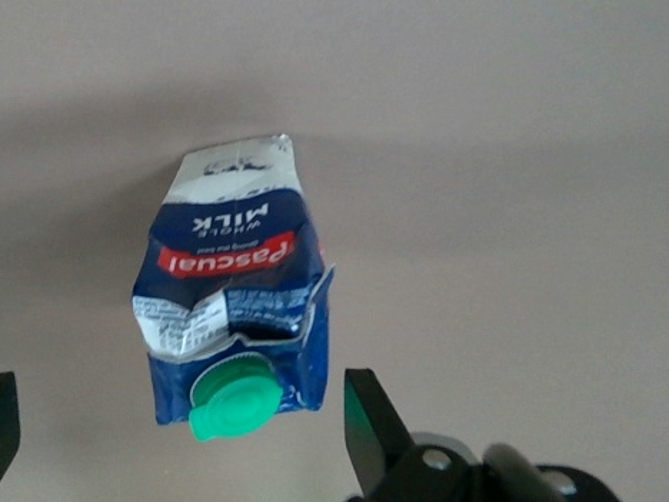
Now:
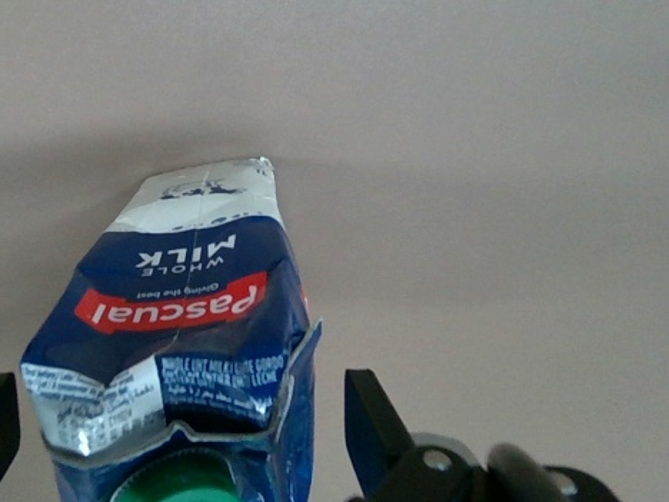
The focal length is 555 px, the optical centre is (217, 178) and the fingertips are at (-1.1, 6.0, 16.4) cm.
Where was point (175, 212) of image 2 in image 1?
[217, 186]
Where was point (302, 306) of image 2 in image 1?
[319, 256]
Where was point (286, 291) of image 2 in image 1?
[308, 245]
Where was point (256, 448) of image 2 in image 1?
[290, 349]
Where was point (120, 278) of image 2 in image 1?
[183, 238]
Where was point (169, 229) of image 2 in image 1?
[214, 200]
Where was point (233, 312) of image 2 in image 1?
[270, 261]
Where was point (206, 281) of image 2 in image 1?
[248, 239]
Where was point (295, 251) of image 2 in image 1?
[313, 213]
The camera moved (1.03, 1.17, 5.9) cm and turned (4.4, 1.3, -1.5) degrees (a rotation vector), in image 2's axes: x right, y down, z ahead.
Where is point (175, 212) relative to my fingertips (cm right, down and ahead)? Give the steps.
In image 1: (217, 186)
Lens distortion: small
Corrected for the turn = (217, 186) rotated by (-4.4, -1.3, 1.5) degrees = (204, 229)
Parallax in x = 204 − 175 = 29 px
Pixels from centre = 204 − 217 = -13 px
Depth = (focal length × move right − pixels from centre × move ahead) ÷ parallax = (555 × 1.03 − (-13) × 5.9) ÷ 29 = (571.65 − (-76.7)) ÷ 29 = 648.35 ÷ 29 = 22.4 cm
Right of the camera = (x − centre x) × depth ÷ focal length = (175 − 217) × 22.4 ÷ 555 = -1.7 cm
Down from the camera = (y − centre y) × depth ÷ focal length = (212 − 178) × 22.4 ÷ 555 = 1.4 cm
Offset = (right, down, depth) − fingertips = (-1.7, 1.4, 22.4) − (-1.1, 6.0, 16.4) = (-0.6, -4.6, 6.0) cm
Between the fingers? no
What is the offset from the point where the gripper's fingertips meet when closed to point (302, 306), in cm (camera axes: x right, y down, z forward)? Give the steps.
In image 1: (319, 256)
Lens distortion: small
Corrected for the turn = (319, 256) rotated by (-4.4, -1.3, 1.5) degrees = (305, 302)
Parallax in y = 302 − 306 = -4 px, too small to triangulate
Depth ≈ 15.8 cm
Right of the camera = (x − centre x) × depth ÷ focal length = (302 − 217) × 15.8 ÷ 555 = 2.4 cm
Down from the camera = (y − centre y) × depth ÷ focal length = (306 − 178) × 15.8 ÷ 555 = 3.6 cm
Offset = (right, down, depth) − fingertips = (2.4, 3.6, 15.8) − (-1.1, 6.0, 16.4) = (3.5, -2.4, -0.6) cm
Between the fingers? no
